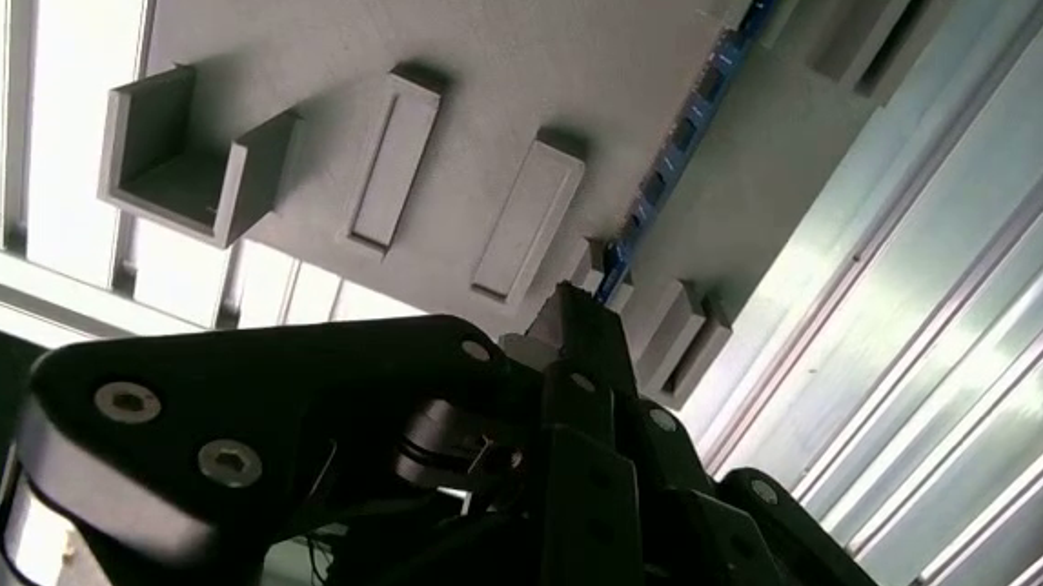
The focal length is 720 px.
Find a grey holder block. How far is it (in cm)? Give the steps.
Location: (204, 195)
Edge pixels: (107, 121), (278, 184)
Size in pixels = √((278 − 107)² + (184 − 121)²) = 182 px
True size ≈ 5.0 cm
Distance from the camera = focal length × true size / size in pixels = 720 × 5.0 / 182 = 19.8 cm
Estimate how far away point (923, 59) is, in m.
0.213
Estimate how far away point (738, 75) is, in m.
0.212
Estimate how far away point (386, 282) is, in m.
0.252
